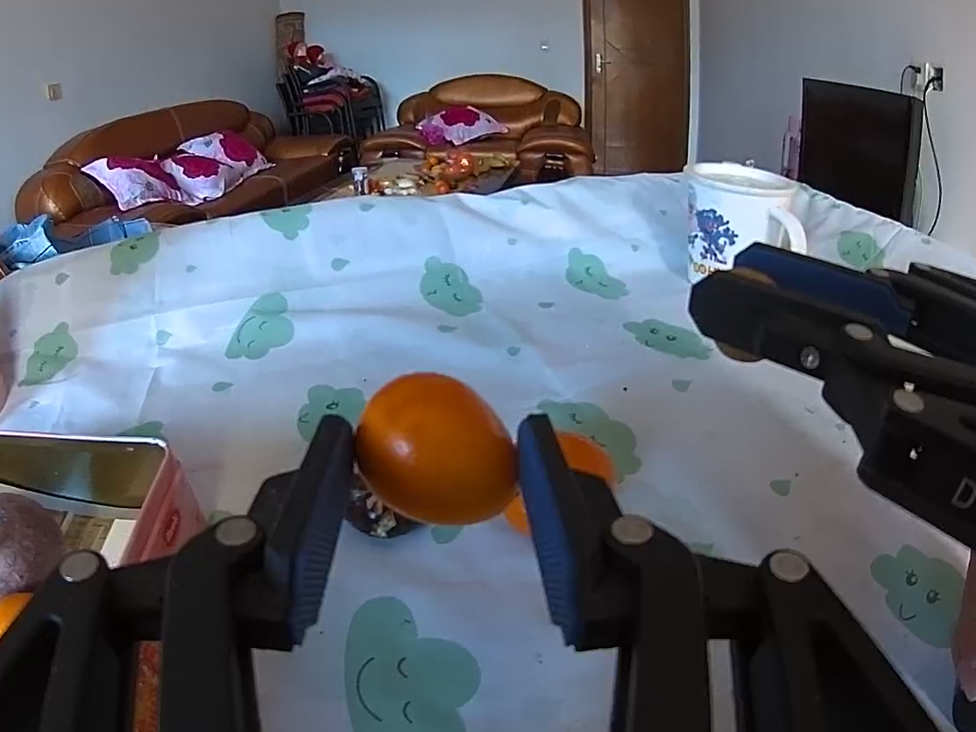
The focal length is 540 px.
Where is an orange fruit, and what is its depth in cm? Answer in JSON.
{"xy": [437, 455], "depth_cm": 11.0}
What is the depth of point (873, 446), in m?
0.071
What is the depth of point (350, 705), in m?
0.133
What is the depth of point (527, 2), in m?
3.780
